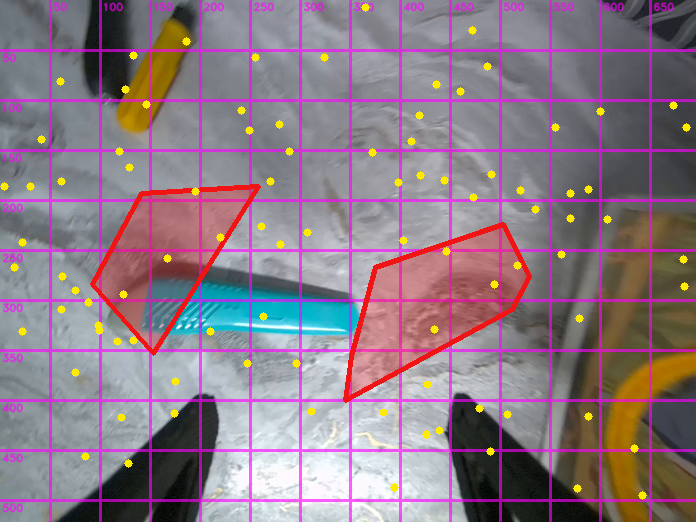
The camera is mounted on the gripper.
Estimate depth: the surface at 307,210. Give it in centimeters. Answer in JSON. {"result_cm": 22}
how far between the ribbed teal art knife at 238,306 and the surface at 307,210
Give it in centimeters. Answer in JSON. {"result_cm": 8}
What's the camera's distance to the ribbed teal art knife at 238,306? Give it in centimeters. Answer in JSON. {"result_cm": 19}
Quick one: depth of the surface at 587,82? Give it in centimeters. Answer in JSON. {"result_cm": 30}
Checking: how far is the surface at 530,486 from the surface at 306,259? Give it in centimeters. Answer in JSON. {"result_cm": 17}
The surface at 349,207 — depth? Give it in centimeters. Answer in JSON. {"result_cm": 23}
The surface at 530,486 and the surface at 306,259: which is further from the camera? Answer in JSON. {"result": "surface at 306,259"}
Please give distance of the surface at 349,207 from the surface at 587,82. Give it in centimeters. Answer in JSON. {"result_cm": 29}
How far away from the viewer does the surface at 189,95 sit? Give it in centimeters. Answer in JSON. {"result_cm": 20}
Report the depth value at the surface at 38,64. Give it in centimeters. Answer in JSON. {"result_cm": 17}
